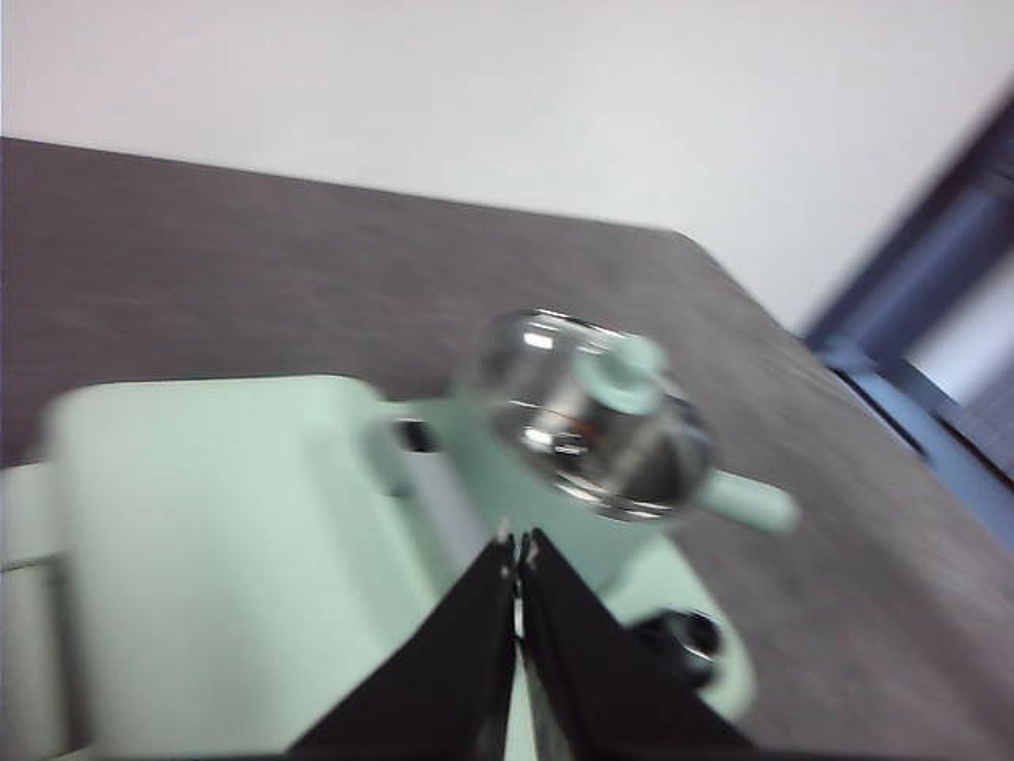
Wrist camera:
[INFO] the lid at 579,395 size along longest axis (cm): 15
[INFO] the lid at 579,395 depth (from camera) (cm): 40
